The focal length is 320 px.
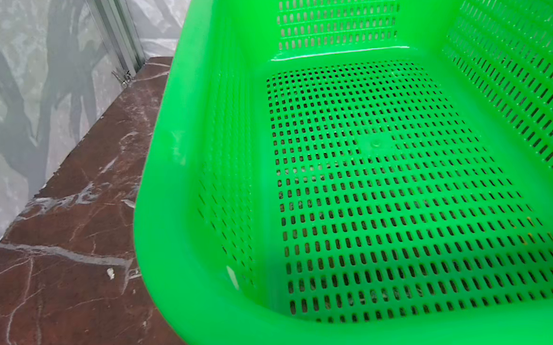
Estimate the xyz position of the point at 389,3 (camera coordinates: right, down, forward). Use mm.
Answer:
(123, -169, 361)

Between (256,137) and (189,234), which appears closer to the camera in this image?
(189,234)

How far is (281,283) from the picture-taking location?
180mm

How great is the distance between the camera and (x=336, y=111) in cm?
30.0

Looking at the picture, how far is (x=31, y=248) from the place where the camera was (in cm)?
22.4

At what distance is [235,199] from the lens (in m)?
0.178

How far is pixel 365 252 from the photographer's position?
0.623ft

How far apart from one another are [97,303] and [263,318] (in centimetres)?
15.8

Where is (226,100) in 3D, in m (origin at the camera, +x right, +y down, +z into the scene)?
(-0.033, -0.043, 0.219)

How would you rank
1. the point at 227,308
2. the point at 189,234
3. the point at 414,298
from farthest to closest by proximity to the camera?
the point at 414,298 > the point at 189,234 > the point at 227,308

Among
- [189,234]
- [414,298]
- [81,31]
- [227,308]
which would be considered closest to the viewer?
[227,308]

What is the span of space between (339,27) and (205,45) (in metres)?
0.221

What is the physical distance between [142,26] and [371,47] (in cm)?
29.5

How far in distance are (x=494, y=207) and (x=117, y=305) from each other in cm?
24.6

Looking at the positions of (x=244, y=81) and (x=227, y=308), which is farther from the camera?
(x=244, y=81)

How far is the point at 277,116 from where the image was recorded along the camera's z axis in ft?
0.993

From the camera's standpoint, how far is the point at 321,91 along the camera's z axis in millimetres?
326

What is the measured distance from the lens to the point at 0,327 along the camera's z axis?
183mm

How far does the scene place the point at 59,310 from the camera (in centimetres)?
18.8

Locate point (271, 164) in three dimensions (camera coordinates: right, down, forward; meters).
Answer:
(-0.004, -0.005, 0.254)

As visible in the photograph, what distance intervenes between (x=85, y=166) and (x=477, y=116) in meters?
0.338

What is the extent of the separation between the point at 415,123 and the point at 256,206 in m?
0.159

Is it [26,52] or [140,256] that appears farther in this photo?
[26,52]
